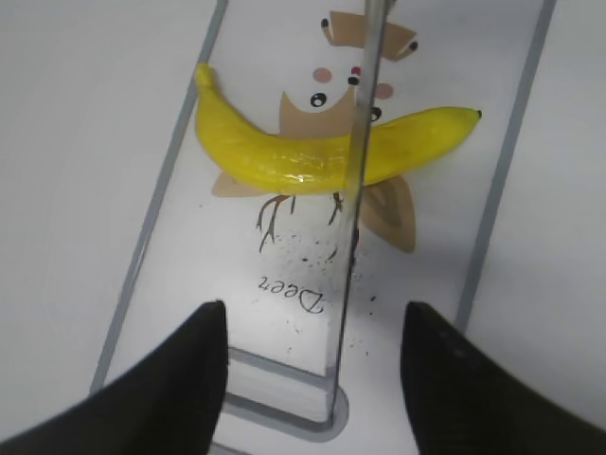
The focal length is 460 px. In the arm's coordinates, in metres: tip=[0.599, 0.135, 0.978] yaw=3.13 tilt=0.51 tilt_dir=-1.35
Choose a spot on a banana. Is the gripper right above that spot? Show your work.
Banana: at (261, 160)
Where the gripper would land: (346, 302)
Offset right in the image ≈ -0.051 m
Offset up in the image ≈ 0.087 m
Image right, in the arm's axes = (cos(yaw), sin(yaw)) = (cos(3.13), sin(3.13)) = (-1.000, 0.012)
Image up, in the arm's axes = (-sin(yaw), cos(yaw)) = (-0.012, -1.000)
Move = offset right × image right + offset up × image up = -0.051 × (-1.000, 0.012) + 0.087 × (-0.012, -1.000) = (0.050, -0.088) m
Target = tip + move = (0.599, 0.135) + (0.050, -0.088) = (0.649, 0.047) m
Distance to move = √(0.050² + (-0.088)²) = 0.101 m
Lined up (within 0.02 m)? 0.101 ≥ 0.02, so no
